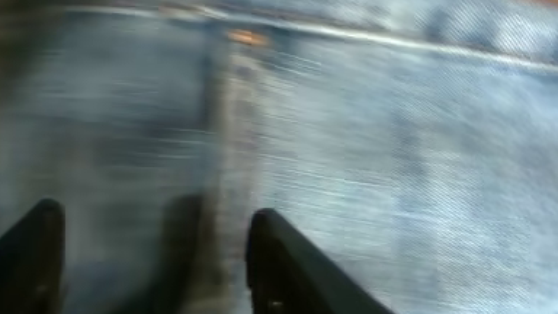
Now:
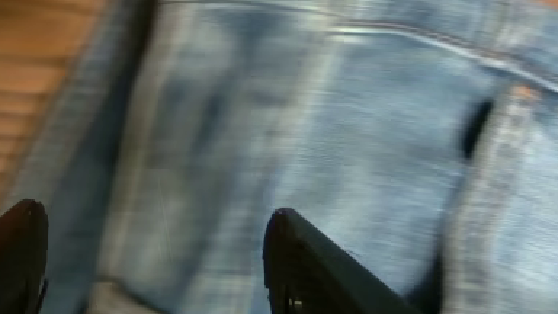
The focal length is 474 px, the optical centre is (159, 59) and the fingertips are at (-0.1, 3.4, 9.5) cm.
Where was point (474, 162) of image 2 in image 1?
[212, 126]
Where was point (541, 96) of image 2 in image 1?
[268, 39]
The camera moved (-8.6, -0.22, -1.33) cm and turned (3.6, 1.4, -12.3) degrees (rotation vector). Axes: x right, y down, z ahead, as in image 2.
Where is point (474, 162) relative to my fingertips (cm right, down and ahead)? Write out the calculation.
Match in image 1: (212, 126)
Lens distortion: small
Without the rotation = (212, 126) rotated by (-3.6, -1.4, 12.3) degrees = (182, 165)
Parallax in x = 182 - 474 = -292 px
Pixels from centre = 182 - 159 = 23 px
Depth = (focal length * move right - pixels from centre * move ahead) / parallax = (474 * (-8.6) - 23 * (-1.33)) / (-292) = (-4076.4 - (-30.59)) / (-292) = -4045.81 / (-292) = 13.9 cm
Right of the camera ≈ 9.4 cm
Down from the camera ≈ 3.0 cm
From the fingertips = (right, down, depth) - fingertips = (9.4, 3.0, 13.9) - (-0.1, 3.4, 9.5) = (9.5, -0.4, 4.4) cm
Between the fingers? no
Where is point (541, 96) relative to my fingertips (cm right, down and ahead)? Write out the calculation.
Match in image 1: (268, 39)
Lens distortion: small
Without the rotation = (268, 39) rotated by (-3.6, -1.4, 12.3) degrees = (255, 91)
Parallax in x = 255 - 541 = -286 px
Pixels from centre = 255 - 159 = 96 px
Depth = (focal length * move right - pixels from centre * move ahead) / parallax = (474 * (-8.6) - 96 * (-1.33)) / (-286) = (-4076.4 - (-127.68)) / (-286) = -3948.72 / (-286) = 13.8 cm
Right of the camera ≈ 11.3 cm
Down from the camera ≈ 1.1 cm
From the fingertips = (right, down, depth) - fingertips = (11.3, 1.1, 13.8) - (-0.1, 3.4, 9.5) = (11.4, -2.3, 4.3) cm
Between the fingers? no
